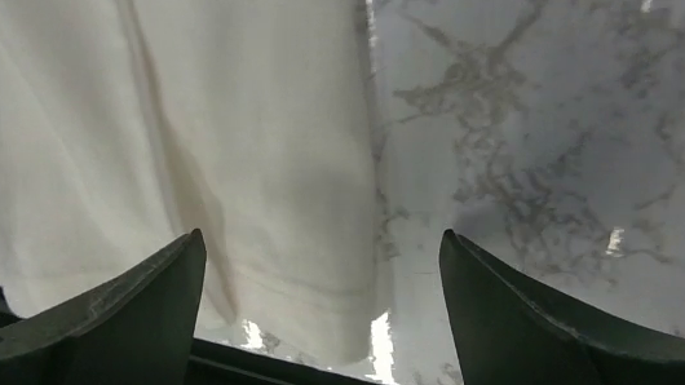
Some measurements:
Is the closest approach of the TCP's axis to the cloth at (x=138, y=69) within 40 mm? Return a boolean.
False

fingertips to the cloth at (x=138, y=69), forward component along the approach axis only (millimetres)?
Approximately 61 mm.

